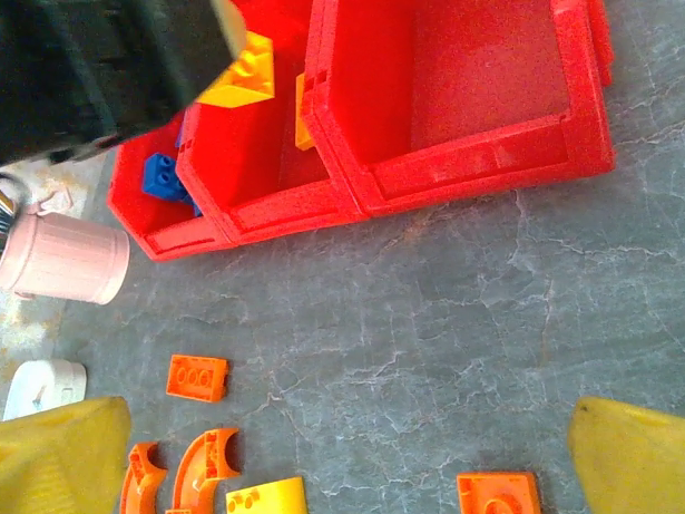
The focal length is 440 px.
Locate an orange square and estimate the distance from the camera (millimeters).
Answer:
(500, 505), 184 millimeters

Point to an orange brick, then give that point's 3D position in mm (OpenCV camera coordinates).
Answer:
(197,377), at (-112, 93, 339)

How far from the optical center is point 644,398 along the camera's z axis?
0.552 feet

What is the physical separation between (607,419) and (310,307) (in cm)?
22.9

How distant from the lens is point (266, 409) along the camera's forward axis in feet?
0.985

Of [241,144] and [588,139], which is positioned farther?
[241,144]

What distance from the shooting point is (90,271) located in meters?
0.470

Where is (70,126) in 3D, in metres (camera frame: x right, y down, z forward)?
(-0.099, -0.047, 0.158)

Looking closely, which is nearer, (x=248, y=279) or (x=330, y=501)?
(x=330, y=501)

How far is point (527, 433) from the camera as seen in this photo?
0.192 m

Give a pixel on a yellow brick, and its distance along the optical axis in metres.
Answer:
(267, 507), 0.253 metres

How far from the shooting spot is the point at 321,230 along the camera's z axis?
0.307 metres

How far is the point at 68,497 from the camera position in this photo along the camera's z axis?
7.5 centimetres

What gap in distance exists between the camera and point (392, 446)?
23.3 centimetres

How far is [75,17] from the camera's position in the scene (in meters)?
0.139

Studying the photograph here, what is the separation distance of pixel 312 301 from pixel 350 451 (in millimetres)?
97

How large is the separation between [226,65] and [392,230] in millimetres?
132

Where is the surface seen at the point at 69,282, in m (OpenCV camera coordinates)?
(-0.289, 0.027, 0.462)

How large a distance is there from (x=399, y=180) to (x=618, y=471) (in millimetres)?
164

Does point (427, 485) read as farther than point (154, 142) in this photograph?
No
